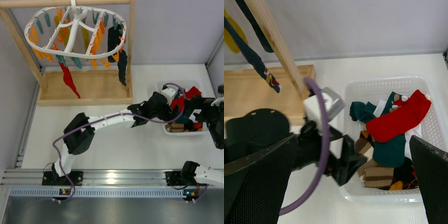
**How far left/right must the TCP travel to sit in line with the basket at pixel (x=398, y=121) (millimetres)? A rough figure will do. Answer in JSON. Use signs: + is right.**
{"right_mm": 127}

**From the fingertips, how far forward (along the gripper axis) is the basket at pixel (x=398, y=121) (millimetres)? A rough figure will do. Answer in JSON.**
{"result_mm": 247}

